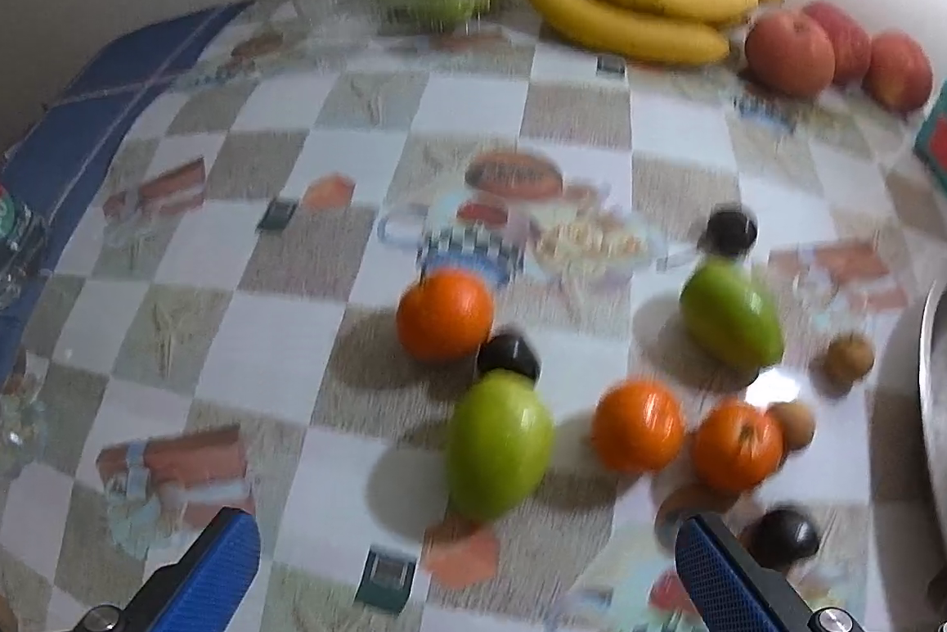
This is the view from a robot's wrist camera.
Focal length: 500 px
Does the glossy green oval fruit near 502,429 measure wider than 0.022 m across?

Yes

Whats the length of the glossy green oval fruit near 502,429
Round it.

I'd say 5 cm.

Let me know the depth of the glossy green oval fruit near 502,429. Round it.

Roughly 17 cm.

